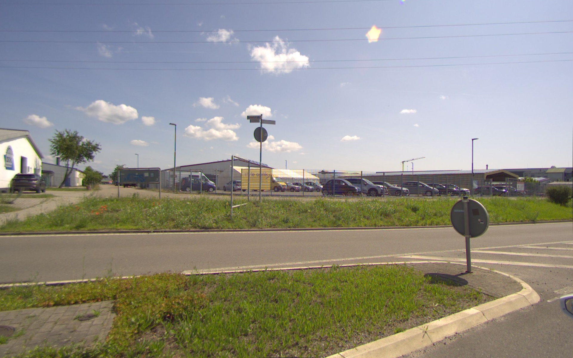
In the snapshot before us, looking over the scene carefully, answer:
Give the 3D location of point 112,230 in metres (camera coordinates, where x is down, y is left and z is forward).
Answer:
(1.28, 4.74, 7.90)

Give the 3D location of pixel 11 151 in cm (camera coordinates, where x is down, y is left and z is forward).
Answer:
(-268, 2561, 2715)

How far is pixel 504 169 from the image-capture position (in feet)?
198

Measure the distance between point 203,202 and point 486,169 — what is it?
61.4 meters

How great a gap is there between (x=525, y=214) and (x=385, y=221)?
8248 millimetres

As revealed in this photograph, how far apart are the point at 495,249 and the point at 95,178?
48.1m

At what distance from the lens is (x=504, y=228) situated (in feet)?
34.5

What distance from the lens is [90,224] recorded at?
820 centimetres

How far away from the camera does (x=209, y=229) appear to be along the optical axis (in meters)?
8.62

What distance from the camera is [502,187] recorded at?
128ft

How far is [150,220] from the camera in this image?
8.80 metres

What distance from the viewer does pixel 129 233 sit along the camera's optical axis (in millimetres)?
7912

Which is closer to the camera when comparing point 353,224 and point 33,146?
point 353,224

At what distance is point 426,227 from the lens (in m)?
10.3

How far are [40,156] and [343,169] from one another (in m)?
41.1

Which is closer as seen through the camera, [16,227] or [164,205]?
[16,227]

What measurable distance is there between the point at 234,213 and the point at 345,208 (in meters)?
4.25

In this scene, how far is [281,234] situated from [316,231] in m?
1.24

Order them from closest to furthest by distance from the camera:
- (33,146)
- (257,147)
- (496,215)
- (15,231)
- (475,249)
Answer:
(475,249) → (15,231) → (257,147) → (496,215) → (33,146)

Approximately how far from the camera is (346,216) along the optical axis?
1047 cm

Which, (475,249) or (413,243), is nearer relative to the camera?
(475,249)

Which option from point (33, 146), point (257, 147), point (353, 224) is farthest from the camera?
point (33, 146)

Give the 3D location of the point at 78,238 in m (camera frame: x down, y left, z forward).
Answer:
(1.34, 5.09, 7.12)
